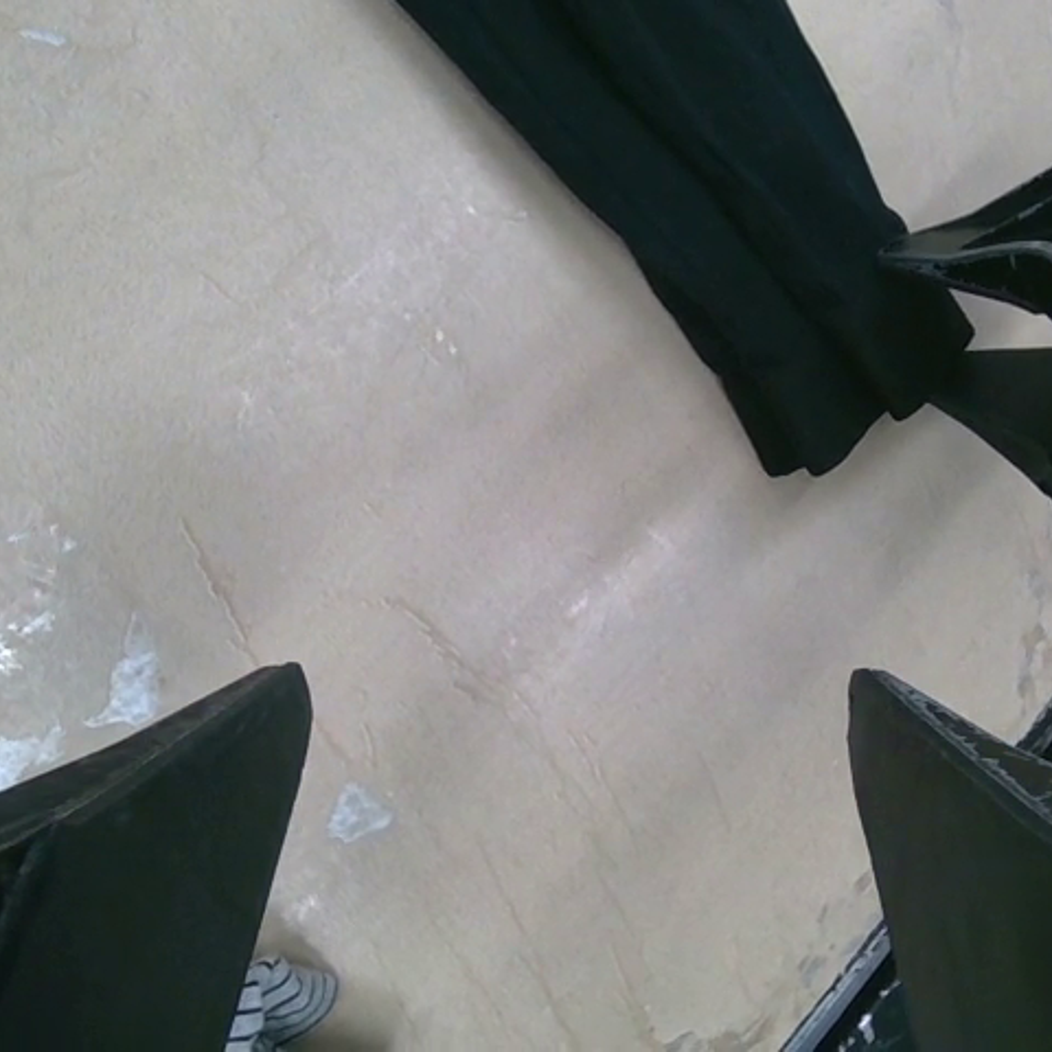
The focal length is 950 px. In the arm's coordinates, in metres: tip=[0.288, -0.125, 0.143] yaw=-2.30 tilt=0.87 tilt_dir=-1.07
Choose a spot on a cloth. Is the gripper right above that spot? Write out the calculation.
Cloth: at (669, 104)
Spot straight below the gripper: (420, 599)
Gap right in the image ≈ 0.064 m
Gap up in the image ≈ 0.140 m
Image right, in the arm's axes = (cos(yaw), sin(yaw)) = (cos(-2.30), sin(-2.30)) = (-0.666, -0.746)
Image up, in the arm's axes = (-sin(yaw), cos(yaw)) = (0.746, -0.666)
Move = gap right · image right + gap up · image up = 0.064 · (-0.666, -0.746) + 0.140 · (0.746, -0.666) = (0.062, -0.141) m
Goal = tip + move = (0.288, -0.125) + (0.062, -0.141) = (0.350, -0.266) m
Distance to move = √(0.062² + (-0.141)²) = 0.154 m
Lined up (within 0.02 m)? 0.154 ≥ 0.02, so no
